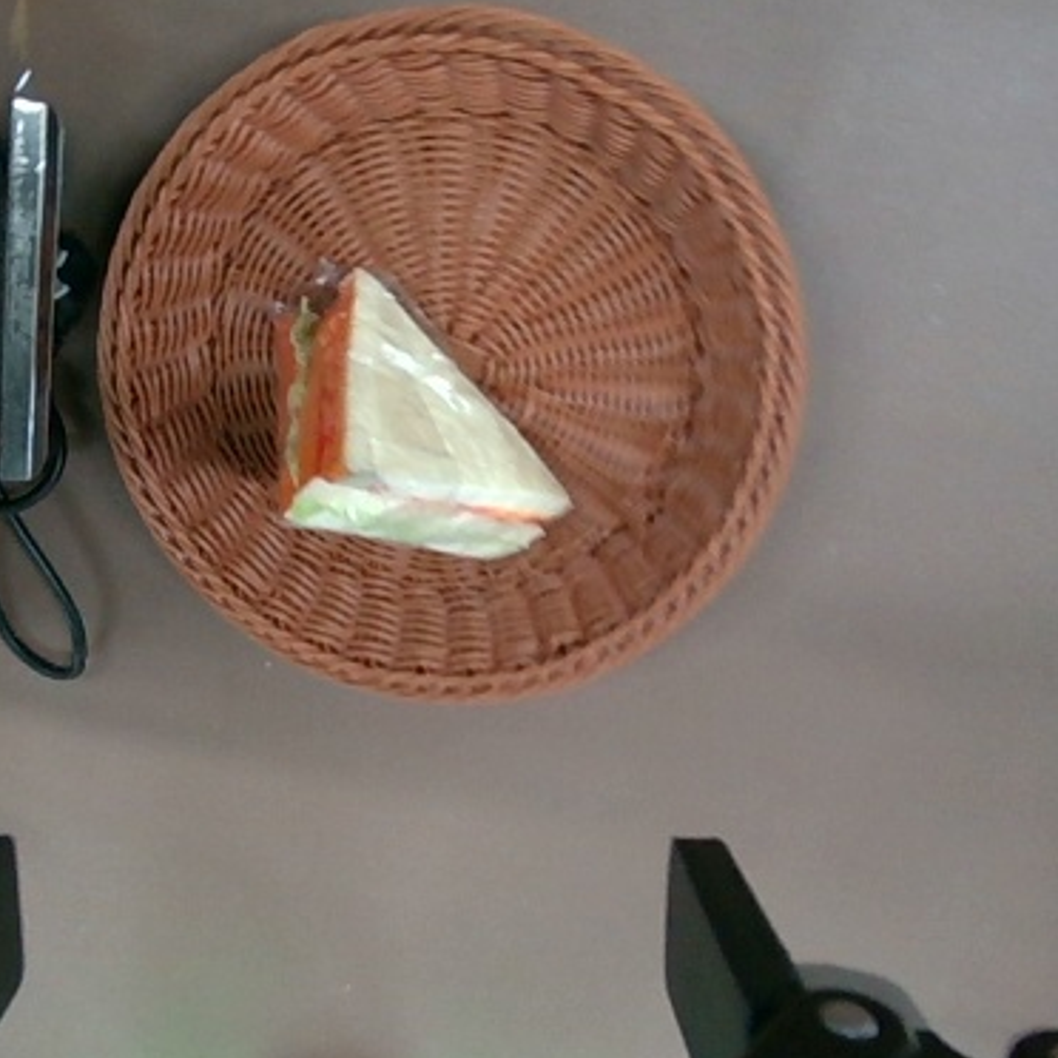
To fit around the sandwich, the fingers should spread 13.1 cm.
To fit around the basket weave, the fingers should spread 28.8 cm.
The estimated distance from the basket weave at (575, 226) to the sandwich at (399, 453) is 13.4 cm.
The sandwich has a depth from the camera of 40.8 cm.
